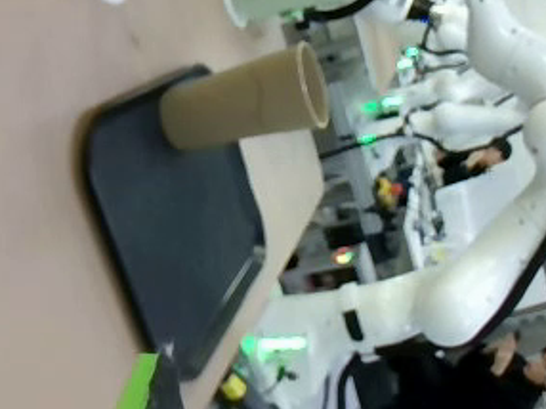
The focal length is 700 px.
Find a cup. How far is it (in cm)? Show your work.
Location: (270, 94)
Edge pixels: (161, 112), (325, 82)
Span in pixels = sqrt((325 - 161)^2 + (112 - 82)^2) = 167 px
Actual span: about 17.2 cm
Distance = focal length * actual span / span in pixels = 700 * 17.2 / 167 = 72.1 cm
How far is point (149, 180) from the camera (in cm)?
65.2
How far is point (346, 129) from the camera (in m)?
2.617
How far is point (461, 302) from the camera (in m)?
1.037
